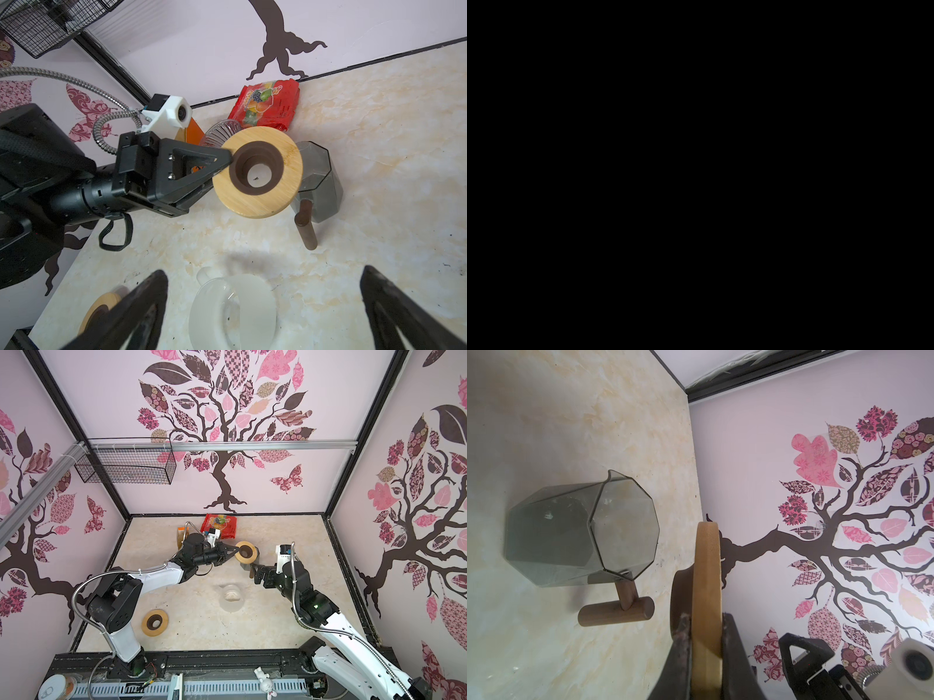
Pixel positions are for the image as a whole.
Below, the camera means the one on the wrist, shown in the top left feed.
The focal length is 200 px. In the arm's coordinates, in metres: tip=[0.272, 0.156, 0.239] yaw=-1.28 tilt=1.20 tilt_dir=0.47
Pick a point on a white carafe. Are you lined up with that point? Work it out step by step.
White carafe: at (233, 309)
Going straight down, the gripper lands at: (335, 316)
Gap right in the image ≈ -0.153 m
Gap up in the image ≈ 0.015 m
Image right, in the arm's axes = (cos(yaw), sin(yaw)) = (cos(-1.28), sin(-1.28)) = (0.287, -0.958)
Image up, in the arm's axes = (-sin(yaw), cos(yaw)) = (0.958, 0.287)
Move = gap right × image right + gap up × image up = -0.153 × (0.287, -0.958) + 0.015 × (0.958, 0.287) = (-0.030, 0.151) m
Target = tip + move = (0.272, 0.156) + (-0.030, 0.151) = (0.242, 0.307) m
Length of the move = √((-0.030)² + 0.151²) = 0.154 m
Lined up (within 0.02 m)? 0.154 ≥ 0.02, so no
